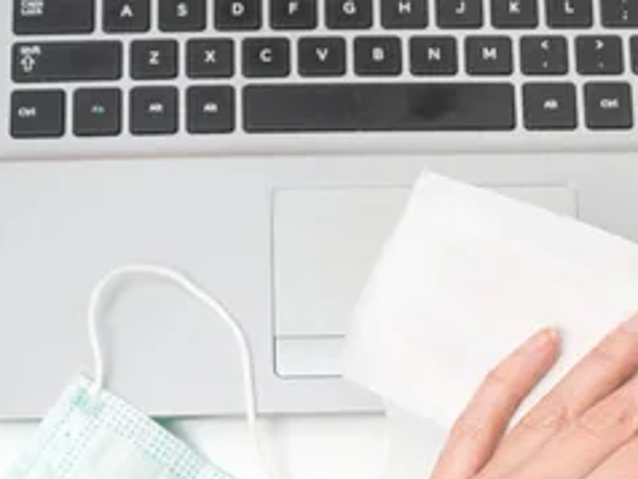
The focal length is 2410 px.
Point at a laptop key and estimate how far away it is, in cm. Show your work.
Location: (379, 108)
Edges: (245, 108), (513, 105)
Apparent size = √((513 - 245)² + (108 - 105)²) = 268 px
True size ≈ 9.2 cm
Depth = focal length × true size / apparent size = 2410 × 9.2 / 268 = 82.7 cm
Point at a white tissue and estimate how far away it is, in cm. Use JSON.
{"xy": [580, 293], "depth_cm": 77.1}
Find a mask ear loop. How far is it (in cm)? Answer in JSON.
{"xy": [242, 351], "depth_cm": 81.3}
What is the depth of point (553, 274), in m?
0.772
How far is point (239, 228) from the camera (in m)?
0.822
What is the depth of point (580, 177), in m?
0.830
